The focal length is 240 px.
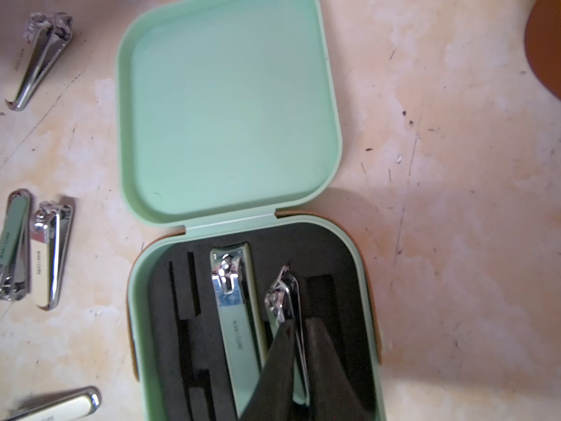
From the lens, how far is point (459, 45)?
10.8cm

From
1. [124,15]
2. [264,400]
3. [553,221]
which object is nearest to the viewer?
[264,400]

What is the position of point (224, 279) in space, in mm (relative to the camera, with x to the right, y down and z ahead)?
(-25, 30, 113)

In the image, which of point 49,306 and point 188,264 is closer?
point 188,264

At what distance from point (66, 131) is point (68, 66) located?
1.43 inches

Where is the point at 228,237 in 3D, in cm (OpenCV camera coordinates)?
(-2.4, 1.2, 11.6)

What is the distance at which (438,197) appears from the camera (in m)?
0.11

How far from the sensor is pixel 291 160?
12.1cm

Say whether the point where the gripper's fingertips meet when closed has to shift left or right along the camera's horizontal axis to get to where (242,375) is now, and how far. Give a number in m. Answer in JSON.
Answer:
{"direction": "left", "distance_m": 0.025}

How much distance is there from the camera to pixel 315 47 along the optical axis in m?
0.12

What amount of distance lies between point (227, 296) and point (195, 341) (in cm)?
2.8

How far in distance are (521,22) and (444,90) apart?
0.04m

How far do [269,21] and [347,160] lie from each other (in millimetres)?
81

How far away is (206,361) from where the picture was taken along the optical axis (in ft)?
0.39

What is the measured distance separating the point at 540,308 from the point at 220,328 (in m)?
0.15

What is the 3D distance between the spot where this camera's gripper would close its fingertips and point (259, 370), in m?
0.03

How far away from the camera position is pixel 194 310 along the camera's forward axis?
117mm

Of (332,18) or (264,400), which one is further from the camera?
(332,18)

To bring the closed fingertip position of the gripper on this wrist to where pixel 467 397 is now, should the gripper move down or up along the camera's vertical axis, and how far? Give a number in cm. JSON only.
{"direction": "down", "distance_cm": 3.2}

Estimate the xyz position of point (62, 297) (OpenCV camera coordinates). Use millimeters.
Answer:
(-125, 47, 146)

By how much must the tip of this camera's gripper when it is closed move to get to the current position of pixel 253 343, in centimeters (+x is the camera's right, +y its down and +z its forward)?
(-2.0, 0.8, 1.7)

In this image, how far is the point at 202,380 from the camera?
11.8cm

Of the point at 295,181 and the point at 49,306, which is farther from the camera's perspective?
the point at 49,306

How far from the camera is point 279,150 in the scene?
0.399ft

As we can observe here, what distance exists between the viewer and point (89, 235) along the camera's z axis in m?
0.14

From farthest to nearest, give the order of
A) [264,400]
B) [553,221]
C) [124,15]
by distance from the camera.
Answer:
[124,15] → [553,221] → [264,400]

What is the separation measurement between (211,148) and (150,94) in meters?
0.05
